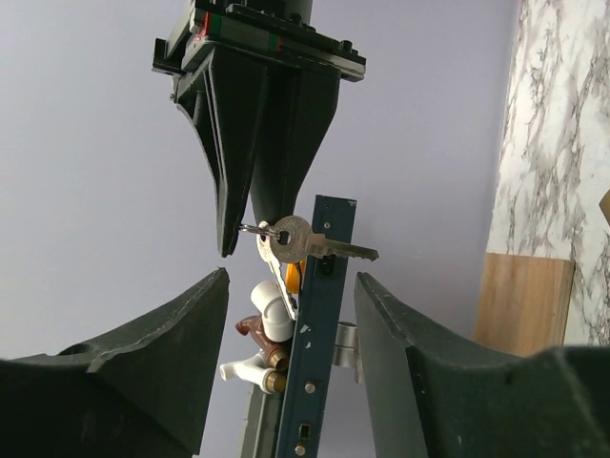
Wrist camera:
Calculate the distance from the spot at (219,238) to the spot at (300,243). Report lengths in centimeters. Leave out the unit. 3.5
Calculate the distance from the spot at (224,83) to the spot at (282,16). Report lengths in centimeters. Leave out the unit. 4.9
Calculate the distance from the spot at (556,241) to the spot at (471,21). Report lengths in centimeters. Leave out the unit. 48.0
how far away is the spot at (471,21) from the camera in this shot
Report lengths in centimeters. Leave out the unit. 71.0
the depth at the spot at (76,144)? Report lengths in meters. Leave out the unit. 0.709
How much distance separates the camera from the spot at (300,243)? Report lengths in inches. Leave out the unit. 6.2
